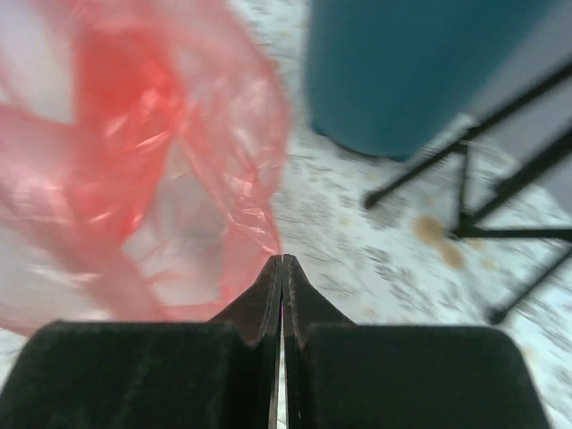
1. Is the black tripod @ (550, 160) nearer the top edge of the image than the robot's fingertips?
yes
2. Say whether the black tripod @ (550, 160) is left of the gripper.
no
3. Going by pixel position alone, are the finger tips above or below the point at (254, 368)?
above
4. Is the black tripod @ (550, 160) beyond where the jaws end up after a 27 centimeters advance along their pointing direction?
no
